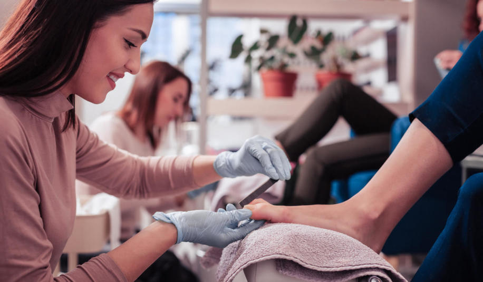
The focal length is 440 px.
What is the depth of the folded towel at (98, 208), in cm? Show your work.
Opposite edges: (110, 195), (110, 249)
True span ≈ 16.0 cm
Span in the image = 249 - 195 = 54 px
Distance from the camera = focal length * true span / span in the image = 440 * 16.0 / 54 = 130.4 cm
